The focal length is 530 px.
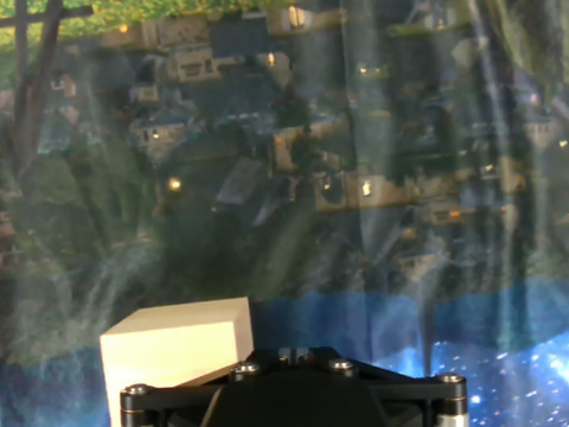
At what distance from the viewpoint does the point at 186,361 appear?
9.48 inches

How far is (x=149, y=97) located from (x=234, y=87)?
4.6cm

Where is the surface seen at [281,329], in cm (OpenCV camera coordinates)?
(-0.2, 6.4, 29.6)

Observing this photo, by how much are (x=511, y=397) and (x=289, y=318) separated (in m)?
0.13

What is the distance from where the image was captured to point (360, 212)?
29.2 centimetres

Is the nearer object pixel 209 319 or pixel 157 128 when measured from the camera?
pixel 209 319

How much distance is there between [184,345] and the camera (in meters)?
0.24

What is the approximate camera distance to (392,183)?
0.29m

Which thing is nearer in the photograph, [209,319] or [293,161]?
[209,319]

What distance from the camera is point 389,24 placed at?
0.29 metres

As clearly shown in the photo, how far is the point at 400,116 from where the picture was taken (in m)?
0.29

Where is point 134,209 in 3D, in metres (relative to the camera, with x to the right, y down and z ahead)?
(-0.082, -0.002, 0.297)

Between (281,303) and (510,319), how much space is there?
0.413ft

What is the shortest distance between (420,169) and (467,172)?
0.03m

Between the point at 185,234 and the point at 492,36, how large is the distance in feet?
0.65

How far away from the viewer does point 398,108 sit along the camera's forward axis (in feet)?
0.95

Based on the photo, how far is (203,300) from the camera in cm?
29.8

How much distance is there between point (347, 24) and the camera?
0.949 feet

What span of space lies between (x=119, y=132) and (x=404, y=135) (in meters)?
0.16

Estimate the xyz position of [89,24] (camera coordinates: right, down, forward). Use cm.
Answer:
(-10.5, -10.2, 29.5)

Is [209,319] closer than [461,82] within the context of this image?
Yes
